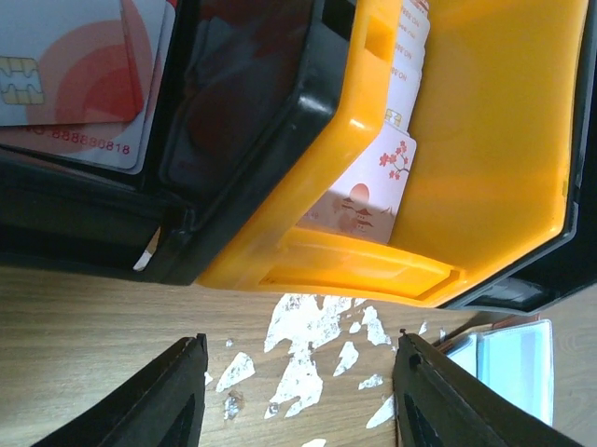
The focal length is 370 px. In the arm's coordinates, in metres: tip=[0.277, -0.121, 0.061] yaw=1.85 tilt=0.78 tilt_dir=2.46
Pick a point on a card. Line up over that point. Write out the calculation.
Card: pixel (65, 72)
Going straight down, the gripper lands at: (211, 316)
Error right in the picture ≈ -0.045 m
Error up in the picture ≈ 0.078 m
Picture right, in the arm's axes = (cos(yaw), sin(yaw)) = (cos(1.85), sin(1.85)) = (-0.276, 0.961)
Picture up, in the arm's axes = (-sin(yaw), cos(yaw)) = (-0.961, -0.276)
Move = error right × picture right + error up × picture up = -0.045 × (-0.276, 0.961) + 0.078 × (-0.961, -0.276) = (-0.063, -0.065) m
New position = tip + move = (0.277, -0.121) + (-0.063, -0.065) = (0.214, -0.186) m
Length of the move = √((-0.063)² + (-0.065)²) = 0.091 m
Lined up before the move (within 0.02 m)? 0.091 ≥ 0.02, so no
